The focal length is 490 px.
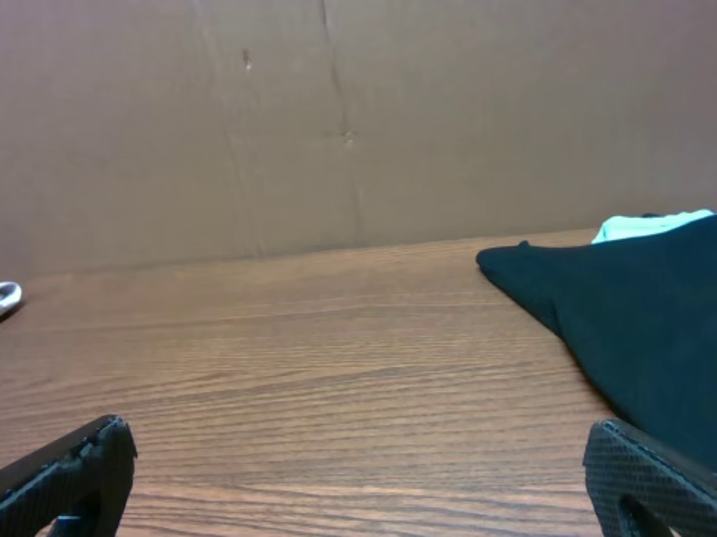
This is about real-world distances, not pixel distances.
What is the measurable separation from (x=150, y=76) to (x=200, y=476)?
18.71 inches

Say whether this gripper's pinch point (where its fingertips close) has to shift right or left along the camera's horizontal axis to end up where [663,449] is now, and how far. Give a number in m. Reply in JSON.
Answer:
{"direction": "right", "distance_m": 0.049}

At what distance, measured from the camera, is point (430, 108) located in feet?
1.868

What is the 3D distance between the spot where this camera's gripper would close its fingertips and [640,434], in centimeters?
5.0

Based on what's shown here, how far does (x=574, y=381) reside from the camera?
0.364 metres

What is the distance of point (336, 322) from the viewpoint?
491 millimetres

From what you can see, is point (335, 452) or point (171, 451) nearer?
point (335, 452)

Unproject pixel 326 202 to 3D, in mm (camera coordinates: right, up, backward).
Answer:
(-42, 87, -637)

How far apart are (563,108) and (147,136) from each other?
1.681 feet

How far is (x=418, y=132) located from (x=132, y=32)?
0.358 metres

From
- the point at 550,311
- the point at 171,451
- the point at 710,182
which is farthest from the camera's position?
the point at 710,182

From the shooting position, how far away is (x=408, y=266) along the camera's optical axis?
0.583 m

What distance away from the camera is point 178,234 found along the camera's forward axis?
0.682m

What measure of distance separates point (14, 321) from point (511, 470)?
0.616m

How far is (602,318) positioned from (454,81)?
31.3cm

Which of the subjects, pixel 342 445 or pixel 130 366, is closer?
pixel 342 445

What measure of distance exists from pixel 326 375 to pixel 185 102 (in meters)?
0.392

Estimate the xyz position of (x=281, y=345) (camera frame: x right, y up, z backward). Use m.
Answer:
(-0.074, -0.074, -0.470)

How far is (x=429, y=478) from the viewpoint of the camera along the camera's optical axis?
0.307m

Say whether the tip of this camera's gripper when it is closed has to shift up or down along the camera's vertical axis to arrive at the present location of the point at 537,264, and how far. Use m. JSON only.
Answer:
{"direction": "up", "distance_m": 0.038}

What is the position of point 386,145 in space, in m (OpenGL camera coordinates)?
(0.034, 0.152, -0.595)

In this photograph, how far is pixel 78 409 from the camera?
1.394ft

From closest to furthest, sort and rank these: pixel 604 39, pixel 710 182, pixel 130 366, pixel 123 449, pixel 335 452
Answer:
pixel 123 449
pixel 335 452
pixel 130 366
pixel 604 39
pixel 710 182

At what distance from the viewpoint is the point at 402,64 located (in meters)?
0.551

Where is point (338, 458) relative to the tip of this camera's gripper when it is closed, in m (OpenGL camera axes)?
(-0.014, -0.096, -0.237)

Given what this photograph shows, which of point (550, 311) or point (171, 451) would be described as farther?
point (550, 311)

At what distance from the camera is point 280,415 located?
1.246 ft
